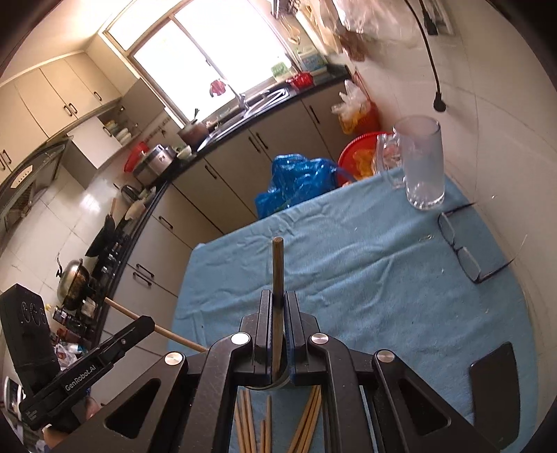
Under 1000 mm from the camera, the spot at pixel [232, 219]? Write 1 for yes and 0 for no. 0
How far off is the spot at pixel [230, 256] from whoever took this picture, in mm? 513 mm.
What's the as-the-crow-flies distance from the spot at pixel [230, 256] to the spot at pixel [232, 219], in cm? 125.2 cm.
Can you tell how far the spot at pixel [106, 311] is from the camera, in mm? 730 mm.
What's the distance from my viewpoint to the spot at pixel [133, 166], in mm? 1500 mm.
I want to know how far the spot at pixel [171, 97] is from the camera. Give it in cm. 143.1 cm.
